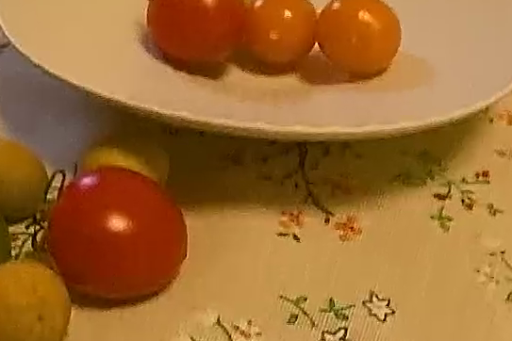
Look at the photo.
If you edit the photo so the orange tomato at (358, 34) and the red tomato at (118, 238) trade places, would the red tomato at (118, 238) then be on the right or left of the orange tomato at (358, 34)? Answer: right
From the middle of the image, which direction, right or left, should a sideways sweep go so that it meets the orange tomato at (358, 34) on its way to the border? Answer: right
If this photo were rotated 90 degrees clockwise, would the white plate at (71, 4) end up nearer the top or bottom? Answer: top
